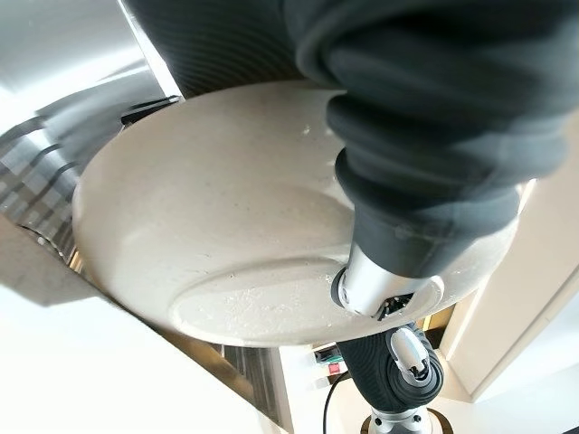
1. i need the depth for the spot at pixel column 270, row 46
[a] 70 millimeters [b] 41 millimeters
a
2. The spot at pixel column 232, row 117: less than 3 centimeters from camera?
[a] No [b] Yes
a
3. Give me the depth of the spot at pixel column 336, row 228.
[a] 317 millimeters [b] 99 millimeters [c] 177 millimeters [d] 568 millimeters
b
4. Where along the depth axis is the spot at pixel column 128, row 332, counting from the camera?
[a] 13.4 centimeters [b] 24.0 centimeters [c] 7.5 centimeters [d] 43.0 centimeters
a
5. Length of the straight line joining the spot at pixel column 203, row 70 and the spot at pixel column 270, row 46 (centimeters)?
2.0 centimeters
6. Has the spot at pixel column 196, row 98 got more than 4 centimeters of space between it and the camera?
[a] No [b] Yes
b
